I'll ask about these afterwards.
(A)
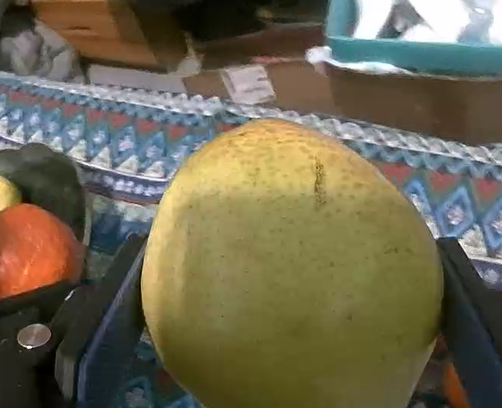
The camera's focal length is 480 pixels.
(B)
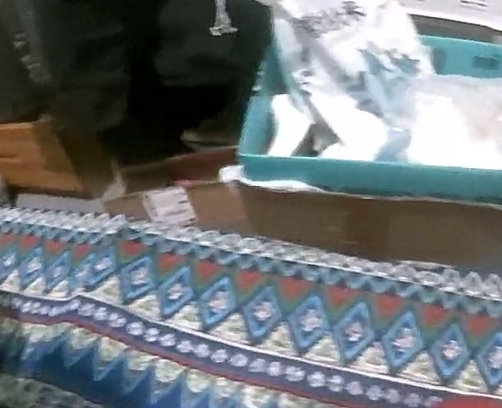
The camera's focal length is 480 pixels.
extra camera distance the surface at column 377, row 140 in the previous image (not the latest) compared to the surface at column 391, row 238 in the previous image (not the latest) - 27.1 centimeters.
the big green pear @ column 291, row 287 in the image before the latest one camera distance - 8.8 centimeters.
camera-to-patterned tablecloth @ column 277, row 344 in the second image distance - 33.9 centimeters.
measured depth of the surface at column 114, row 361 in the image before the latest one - 8.8 centimeters.
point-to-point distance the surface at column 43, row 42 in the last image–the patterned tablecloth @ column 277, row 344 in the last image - 50.0 centimeters.
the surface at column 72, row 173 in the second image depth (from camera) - 96.4 centimeters.
